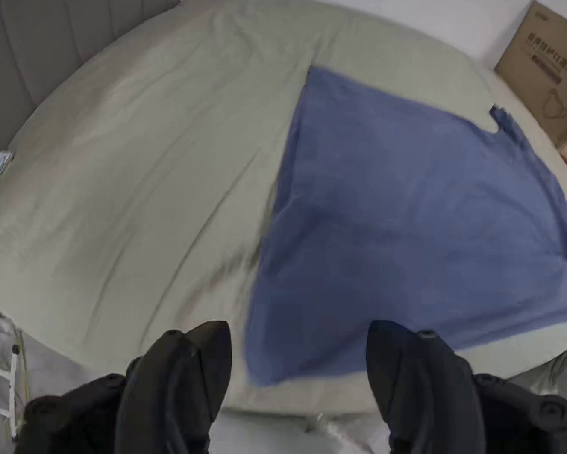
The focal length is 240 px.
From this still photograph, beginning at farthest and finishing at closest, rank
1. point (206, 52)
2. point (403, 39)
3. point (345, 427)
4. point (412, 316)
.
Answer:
1. point (403, 39)
2. point (206, 52)
3. point (412, 316)
4. point (345, 427)

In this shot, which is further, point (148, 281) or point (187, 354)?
point (148, 281)

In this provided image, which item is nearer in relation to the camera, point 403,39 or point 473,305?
point 473,305

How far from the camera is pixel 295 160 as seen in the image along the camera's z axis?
9.44 inches

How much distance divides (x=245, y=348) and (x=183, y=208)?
0.420 ft

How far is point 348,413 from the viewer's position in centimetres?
14.3

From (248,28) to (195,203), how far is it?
480mm

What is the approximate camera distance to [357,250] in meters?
0.201

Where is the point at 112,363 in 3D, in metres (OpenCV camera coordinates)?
(-0.133, 0.104, 0.138)

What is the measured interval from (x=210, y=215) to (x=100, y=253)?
0.109 metres

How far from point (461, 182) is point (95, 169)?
0.450m

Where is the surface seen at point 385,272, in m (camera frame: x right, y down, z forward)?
(0.087, 0.040, 0.195)

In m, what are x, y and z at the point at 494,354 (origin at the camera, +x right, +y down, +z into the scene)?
(0.212, 0.133, 0.162)

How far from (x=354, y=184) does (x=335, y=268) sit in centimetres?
9.1

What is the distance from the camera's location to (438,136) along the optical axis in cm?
30.2

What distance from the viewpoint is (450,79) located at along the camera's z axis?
0.445 m

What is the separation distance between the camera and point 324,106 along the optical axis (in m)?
0.291

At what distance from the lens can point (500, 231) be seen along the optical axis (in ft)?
0.746

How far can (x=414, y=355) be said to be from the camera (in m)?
0.073

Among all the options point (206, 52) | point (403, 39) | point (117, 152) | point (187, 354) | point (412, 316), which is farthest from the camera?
point (403, 39)

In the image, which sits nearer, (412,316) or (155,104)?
(412,316)

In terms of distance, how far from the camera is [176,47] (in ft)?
1.208

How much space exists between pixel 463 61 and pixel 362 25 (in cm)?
45.0
